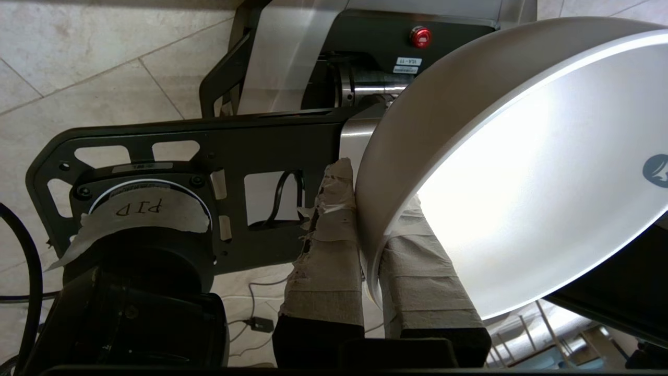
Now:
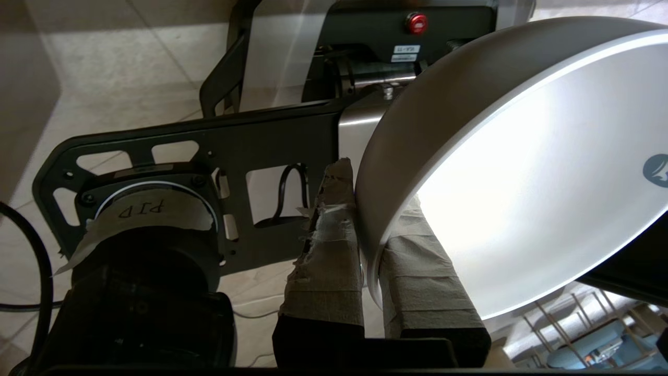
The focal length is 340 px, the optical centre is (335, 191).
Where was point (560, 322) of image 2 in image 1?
[508, 343]
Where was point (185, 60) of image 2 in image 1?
[2, 50]
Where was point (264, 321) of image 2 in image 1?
hidden
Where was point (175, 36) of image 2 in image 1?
out of view
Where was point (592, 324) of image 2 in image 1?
[539, 346]
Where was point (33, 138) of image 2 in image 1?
out of view
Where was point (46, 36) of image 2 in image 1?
out of view
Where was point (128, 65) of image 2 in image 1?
out of view
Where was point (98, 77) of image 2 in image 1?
out of view
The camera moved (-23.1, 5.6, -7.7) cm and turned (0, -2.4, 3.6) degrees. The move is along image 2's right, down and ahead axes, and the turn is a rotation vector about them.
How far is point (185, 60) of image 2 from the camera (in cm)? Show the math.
Same point in image 1: (2, 50)
Lens distortion: small
Without the rotation = (2, 50) rotated by (0, 2.4, -3.6) degrees = (21, 75)
Shift in x = 21 - 185 = -164 px
Pixels from centre = 21 - 335 = -314 px
Depth = (focal length * move right - pixels from centre * move ahead) / shift = (340 * (-23.1) - (-314) * (-7.7)) / (-164) = (-7854 - 2417.8) / (-164) = -10271.8 / (-164) = 62.6 cm
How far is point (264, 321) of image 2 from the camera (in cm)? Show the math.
Same point in image 1: hidden, so can't triangulate
Depth ~ 123.1 cm
